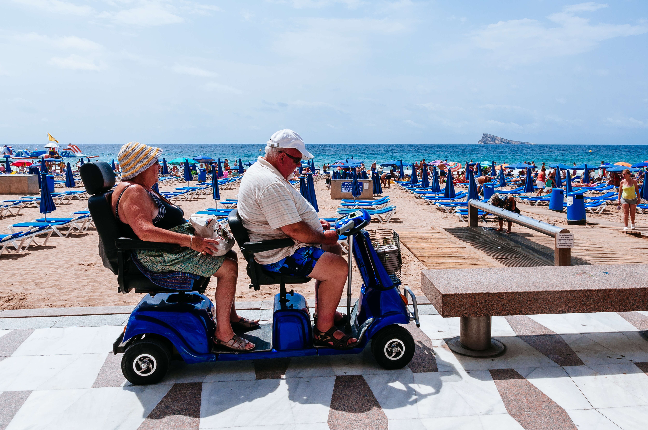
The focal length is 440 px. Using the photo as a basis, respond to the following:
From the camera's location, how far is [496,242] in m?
7.29

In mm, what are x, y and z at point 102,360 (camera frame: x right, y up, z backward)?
(-1482, -972, -2932)

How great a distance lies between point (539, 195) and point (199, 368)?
732 inches

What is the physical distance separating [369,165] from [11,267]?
46858mm

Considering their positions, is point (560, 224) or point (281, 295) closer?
point (281, 295)

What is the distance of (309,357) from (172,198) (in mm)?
15172

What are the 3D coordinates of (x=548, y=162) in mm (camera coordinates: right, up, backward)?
(29534, 6963, -57688)

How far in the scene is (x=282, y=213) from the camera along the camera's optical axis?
8.42 feet

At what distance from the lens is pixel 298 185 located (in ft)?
52.0

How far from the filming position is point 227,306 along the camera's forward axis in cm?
270

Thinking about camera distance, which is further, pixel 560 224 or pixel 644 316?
pixel 560 224

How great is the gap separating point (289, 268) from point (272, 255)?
13 cm

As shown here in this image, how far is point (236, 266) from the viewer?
2746 mm

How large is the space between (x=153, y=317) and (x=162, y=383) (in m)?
0.40

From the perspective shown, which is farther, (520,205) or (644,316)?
(520,205)

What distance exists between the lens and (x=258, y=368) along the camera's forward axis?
2842 mm

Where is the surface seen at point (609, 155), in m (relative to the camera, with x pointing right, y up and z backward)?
(50.78, 10.58, -77.94)

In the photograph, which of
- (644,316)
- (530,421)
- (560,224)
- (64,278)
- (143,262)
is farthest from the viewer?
(560,224)

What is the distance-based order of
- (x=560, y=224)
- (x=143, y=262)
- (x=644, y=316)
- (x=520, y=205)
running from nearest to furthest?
1. (x=143, y=262)
2. (x=644, y=316)
3. (x=560, y=224)
4. (x=520, y=205)

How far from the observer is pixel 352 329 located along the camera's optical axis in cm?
293

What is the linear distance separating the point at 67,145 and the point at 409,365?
47.8m

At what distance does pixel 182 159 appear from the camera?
107 feet

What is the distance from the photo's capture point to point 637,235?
8109 millimetres
